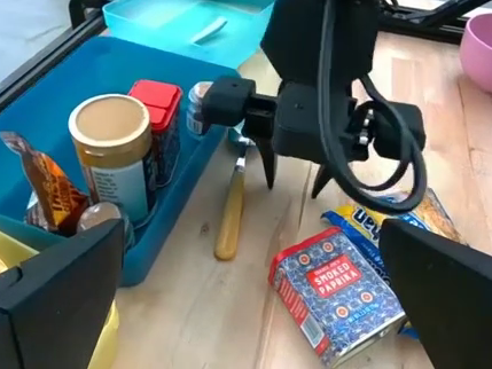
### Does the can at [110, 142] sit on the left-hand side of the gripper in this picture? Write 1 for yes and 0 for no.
1

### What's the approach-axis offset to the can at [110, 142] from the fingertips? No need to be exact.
about 6 inches

